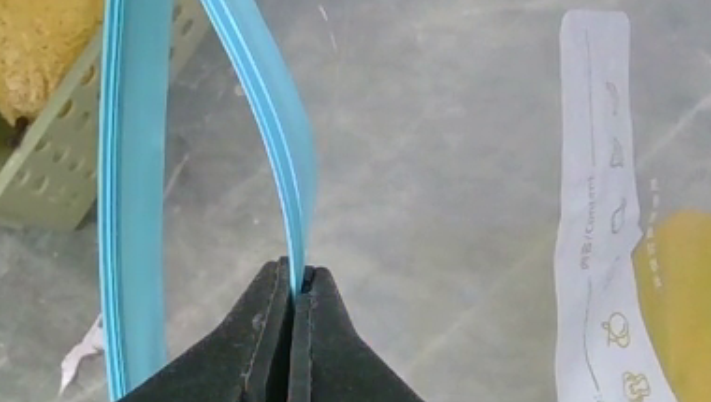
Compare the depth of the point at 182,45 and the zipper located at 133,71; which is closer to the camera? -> zipper located at 133,71
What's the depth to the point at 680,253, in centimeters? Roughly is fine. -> 33
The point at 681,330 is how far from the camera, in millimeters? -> 317
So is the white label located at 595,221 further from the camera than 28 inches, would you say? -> no
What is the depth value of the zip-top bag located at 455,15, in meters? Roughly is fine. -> 0.36
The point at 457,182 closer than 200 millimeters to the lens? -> no
